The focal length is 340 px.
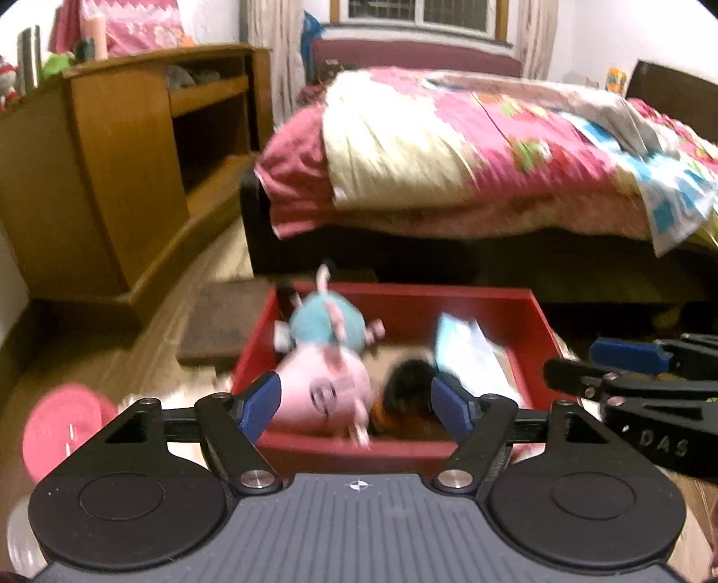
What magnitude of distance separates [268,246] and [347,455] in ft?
1.128

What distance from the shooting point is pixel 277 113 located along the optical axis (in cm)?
224.1

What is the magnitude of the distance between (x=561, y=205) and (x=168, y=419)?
553 millimetres

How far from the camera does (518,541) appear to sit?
40 millimetres

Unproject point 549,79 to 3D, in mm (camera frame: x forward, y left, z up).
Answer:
(2124, -1696, 1990)

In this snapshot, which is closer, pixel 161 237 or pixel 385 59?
pixel 161 237

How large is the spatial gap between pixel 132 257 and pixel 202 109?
0.906m

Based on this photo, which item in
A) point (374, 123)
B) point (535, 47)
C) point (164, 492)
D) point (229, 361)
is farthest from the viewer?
point (535, 47)

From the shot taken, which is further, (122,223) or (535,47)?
(535,47)

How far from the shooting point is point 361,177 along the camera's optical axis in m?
0.407

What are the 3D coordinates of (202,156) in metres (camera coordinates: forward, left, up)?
(1.298, 0.707, 0.663)

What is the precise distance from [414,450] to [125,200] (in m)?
0.724

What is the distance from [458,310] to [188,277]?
80.7cm

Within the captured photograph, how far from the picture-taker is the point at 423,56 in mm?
2069

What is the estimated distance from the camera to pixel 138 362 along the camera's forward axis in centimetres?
65.1

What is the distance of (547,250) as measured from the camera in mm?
496

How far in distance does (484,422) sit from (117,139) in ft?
2.520

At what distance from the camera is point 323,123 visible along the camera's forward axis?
1.400 feet

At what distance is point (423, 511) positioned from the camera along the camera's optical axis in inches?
2.00

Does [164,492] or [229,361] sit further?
[229,361]

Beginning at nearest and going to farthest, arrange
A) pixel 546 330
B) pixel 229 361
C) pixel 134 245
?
pixel 546 330 → pixel 229 361 → pixel 134 245

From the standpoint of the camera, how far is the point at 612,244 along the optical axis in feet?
1.586

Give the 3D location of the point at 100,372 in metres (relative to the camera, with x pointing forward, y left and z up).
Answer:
(0.616, 0.618, -0.167)
